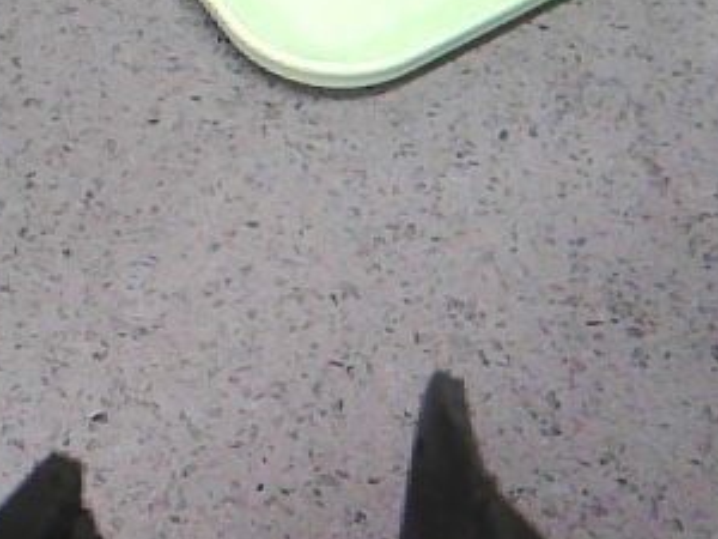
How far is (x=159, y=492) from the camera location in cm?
24.9

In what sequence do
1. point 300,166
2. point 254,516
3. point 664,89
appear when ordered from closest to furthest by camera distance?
point 254,516 < point 300,166 < point 664,89

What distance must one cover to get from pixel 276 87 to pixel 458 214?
59 mm

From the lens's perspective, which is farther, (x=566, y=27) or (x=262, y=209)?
(x=566, y=27)

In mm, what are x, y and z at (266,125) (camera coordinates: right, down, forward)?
(-24, -37, 299)

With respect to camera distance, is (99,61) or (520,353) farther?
(99,61)

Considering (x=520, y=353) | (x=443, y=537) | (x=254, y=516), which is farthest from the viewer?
(x=520, y=353)

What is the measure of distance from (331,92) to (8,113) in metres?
0.083

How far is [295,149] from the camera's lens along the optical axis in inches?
11.68

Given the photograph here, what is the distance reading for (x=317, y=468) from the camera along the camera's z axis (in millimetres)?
255

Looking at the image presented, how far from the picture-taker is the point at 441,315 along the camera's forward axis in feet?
0.907

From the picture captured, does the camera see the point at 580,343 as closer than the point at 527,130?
Yes

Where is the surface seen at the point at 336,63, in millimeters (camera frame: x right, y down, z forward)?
(-6, -52, 297)

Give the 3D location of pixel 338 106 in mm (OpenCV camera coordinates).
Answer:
(-5, -42, 304)

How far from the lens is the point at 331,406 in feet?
0.861

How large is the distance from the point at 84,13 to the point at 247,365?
0.371 feet

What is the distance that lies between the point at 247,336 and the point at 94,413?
39 millimetres

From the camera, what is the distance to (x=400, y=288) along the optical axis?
0.915 ft

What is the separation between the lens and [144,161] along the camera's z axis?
291mm

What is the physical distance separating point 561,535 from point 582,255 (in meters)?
0.070

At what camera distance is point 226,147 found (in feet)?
0.967

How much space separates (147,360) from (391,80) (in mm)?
101

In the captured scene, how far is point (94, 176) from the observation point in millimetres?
287
